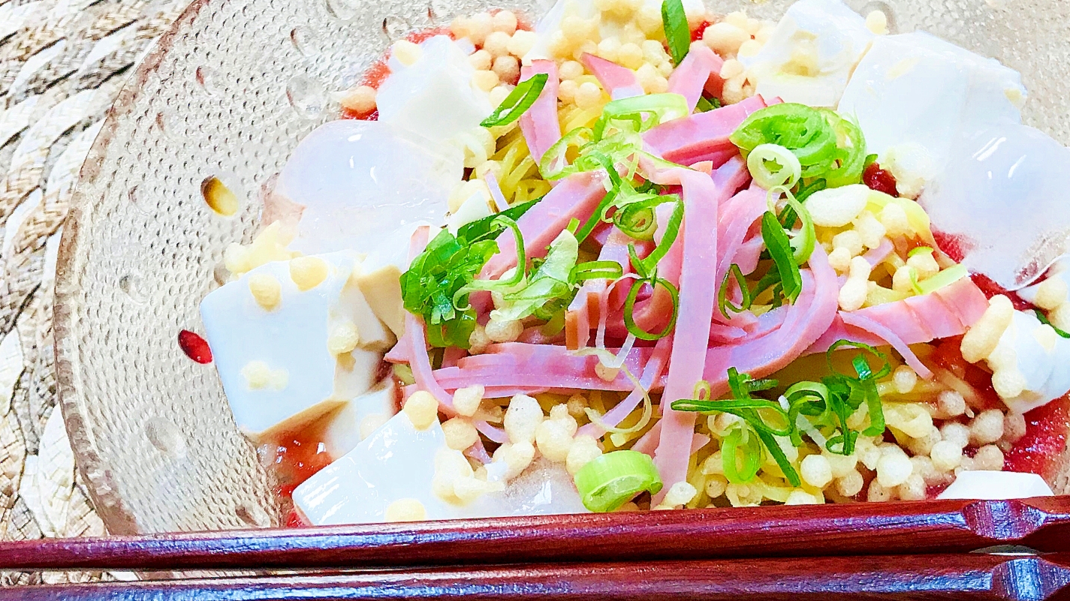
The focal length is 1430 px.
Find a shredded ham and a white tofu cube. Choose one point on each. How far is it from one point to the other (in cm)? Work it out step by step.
Shredded ham: at (688, 325), depth ≈ 22.9 cm
White tofu cube: at (414, 479), depth ≈ 22.7 cm
Gap in the image plane ≈ 5.0 cm
Depth gap = 22.9 - 22.7 = 0.2 cm
Distance = √(gap in the image plane² + depth gap²) = √(5.0² + 0.2²) = 5.0 cm
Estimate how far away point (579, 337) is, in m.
0.234
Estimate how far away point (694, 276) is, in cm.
22.9
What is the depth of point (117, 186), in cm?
24.6
